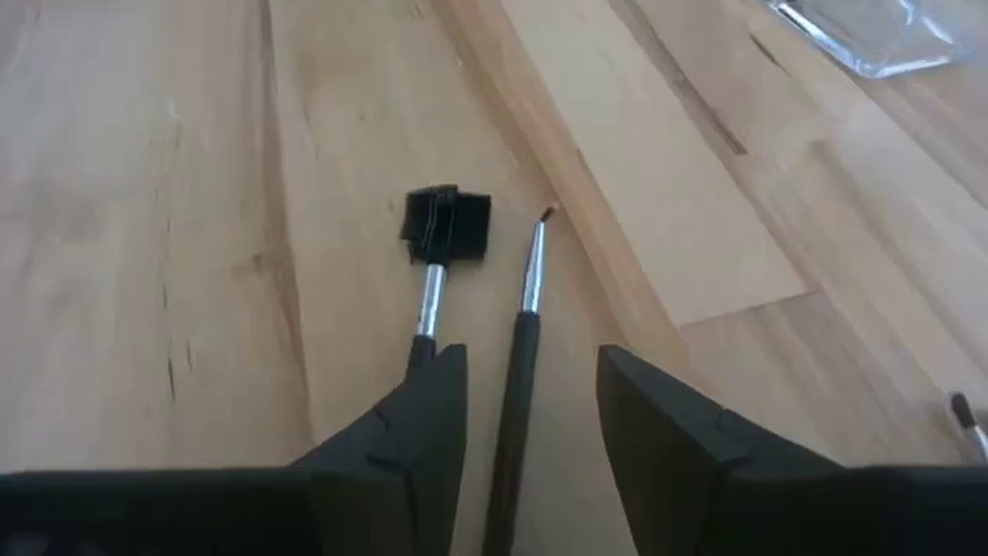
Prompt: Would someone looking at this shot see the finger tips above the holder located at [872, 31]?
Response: no

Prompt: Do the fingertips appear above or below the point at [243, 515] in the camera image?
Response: above

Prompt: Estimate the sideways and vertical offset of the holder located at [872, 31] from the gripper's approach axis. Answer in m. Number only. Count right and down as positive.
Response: 0.143, -0.080

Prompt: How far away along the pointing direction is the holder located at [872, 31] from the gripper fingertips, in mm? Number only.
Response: 126

